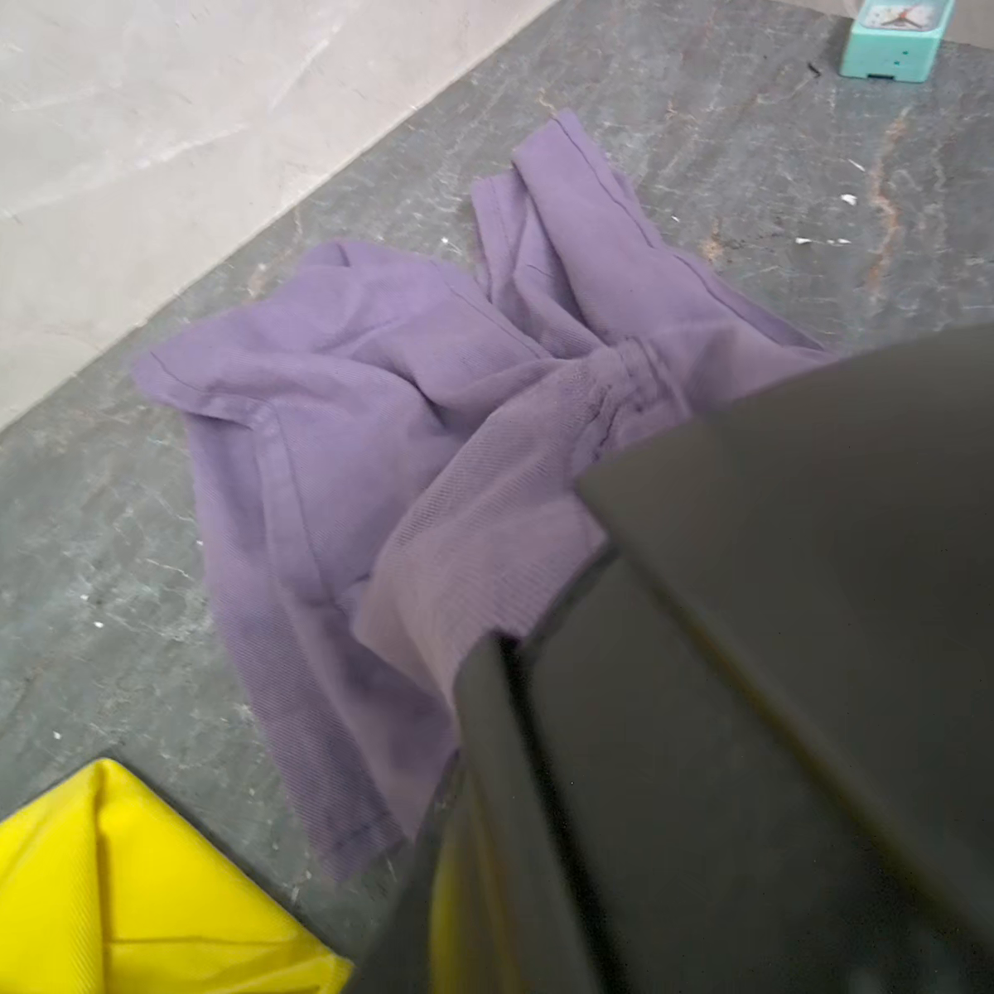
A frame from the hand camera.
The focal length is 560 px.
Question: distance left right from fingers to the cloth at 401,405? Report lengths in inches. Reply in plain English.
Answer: Relative to the jaws, the side-to-side position of the cloth at 401,405 is 2.7 in left.

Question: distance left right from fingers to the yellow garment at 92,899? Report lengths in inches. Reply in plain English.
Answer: Relative to the jaws, the side-to-side position of the yellow garment at 92,899 is 7.8 in left.

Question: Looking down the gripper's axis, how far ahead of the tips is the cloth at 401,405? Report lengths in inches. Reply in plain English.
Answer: The cloth at 401,405 lies ahead of the gripper tips, along the gripper axis, by 9.5 in.

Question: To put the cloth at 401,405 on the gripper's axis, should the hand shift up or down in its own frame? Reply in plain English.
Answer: For pointing at the cloth at 401,405, the required vertical shift in the tool frame is down.

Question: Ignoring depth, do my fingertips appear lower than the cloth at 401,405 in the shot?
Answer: Yes.

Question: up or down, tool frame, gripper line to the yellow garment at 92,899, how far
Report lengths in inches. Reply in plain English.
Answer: In the tool frame, the up-or-down offset from the tool line to the yellow garment at 92,899 is 7.6 in down.

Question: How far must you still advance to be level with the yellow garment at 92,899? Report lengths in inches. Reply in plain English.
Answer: Moving straight along its axis, the tool tip reaches the level of the yellow garment at 92,899 after 3.3 in.

